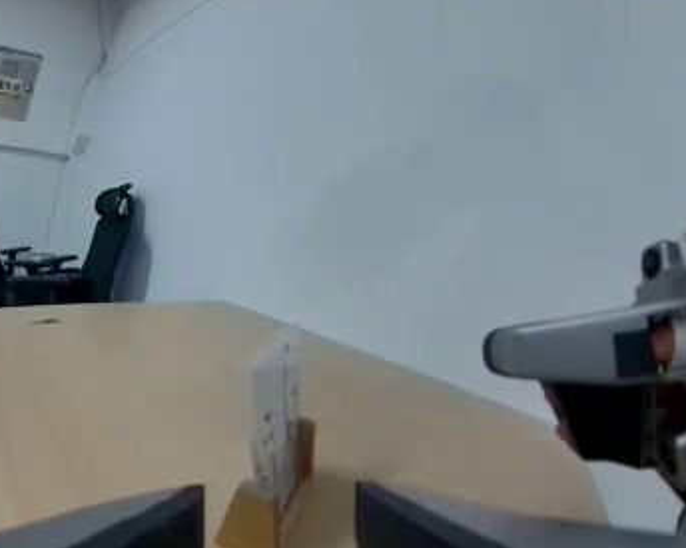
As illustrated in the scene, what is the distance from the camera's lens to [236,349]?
0.504 metres

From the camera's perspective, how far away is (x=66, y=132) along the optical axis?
161.8cm

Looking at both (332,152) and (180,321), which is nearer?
(180,321)

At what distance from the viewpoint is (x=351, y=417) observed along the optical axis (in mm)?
377

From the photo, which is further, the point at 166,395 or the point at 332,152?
the point at 332,152

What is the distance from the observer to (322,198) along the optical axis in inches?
31.61

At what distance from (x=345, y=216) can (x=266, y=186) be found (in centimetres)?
28.8

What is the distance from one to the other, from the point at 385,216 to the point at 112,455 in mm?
685

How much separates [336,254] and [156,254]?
854 millimetres

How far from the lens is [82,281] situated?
1001 millimetres

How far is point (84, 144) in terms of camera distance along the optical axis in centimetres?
166.4

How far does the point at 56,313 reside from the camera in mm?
422

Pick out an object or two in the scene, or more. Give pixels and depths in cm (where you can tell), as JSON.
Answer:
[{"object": "white wall", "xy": [477, 136], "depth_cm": 64.9}, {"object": "card stand", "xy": [254, 525]}]

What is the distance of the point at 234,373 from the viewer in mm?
402

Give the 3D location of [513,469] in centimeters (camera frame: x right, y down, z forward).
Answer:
(24.5, 24.5, 34.3)

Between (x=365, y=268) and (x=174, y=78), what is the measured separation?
128.4cm

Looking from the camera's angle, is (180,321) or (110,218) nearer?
(180,321)

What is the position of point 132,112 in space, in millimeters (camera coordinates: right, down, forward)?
(-1070, -950, 1348)
